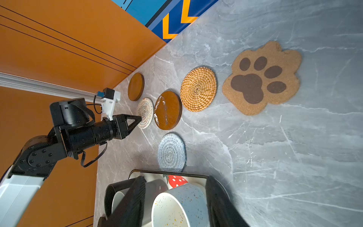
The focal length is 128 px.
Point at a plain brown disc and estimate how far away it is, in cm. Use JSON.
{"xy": [135, 86], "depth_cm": 51.9}
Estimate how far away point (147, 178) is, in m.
0.394
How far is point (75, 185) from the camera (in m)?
0.654
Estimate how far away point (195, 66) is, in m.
0.340
